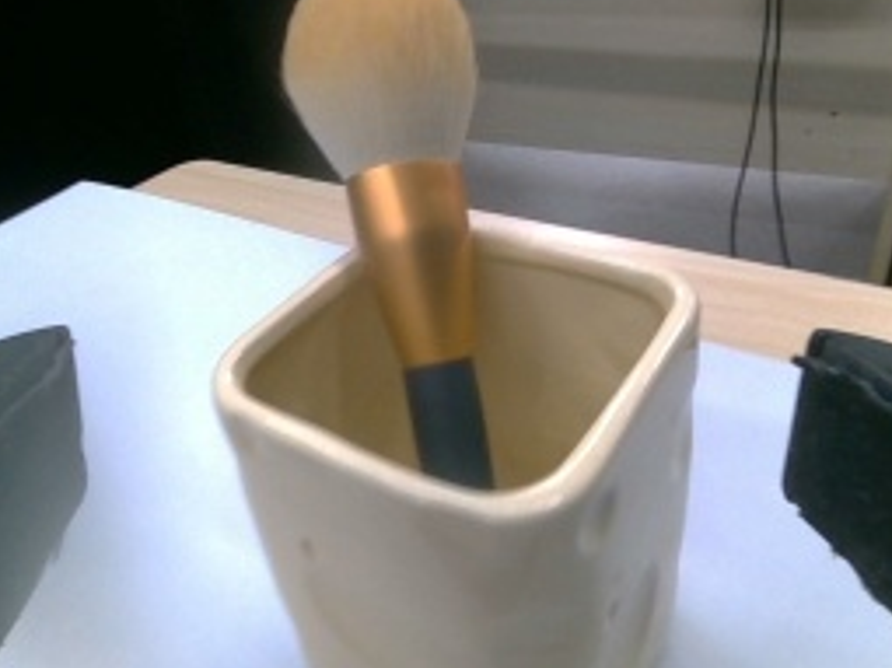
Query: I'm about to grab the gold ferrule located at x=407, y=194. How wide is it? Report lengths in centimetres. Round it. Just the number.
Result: 2
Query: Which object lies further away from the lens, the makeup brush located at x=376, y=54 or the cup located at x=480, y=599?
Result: makeup brush
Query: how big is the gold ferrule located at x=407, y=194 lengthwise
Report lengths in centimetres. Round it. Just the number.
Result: 4
